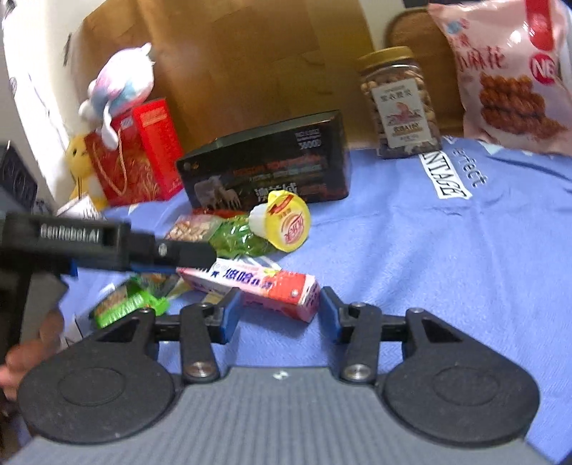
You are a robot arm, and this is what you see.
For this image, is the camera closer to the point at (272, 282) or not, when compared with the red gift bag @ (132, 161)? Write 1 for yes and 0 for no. 1
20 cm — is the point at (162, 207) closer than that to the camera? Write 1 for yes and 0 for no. 0
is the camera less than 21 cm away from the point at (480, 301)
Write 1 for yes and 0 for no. 1
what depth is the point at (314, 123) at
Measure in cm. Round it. roughly 24 cm
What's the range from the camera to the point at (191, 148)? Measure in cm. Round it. roughly 55 cm
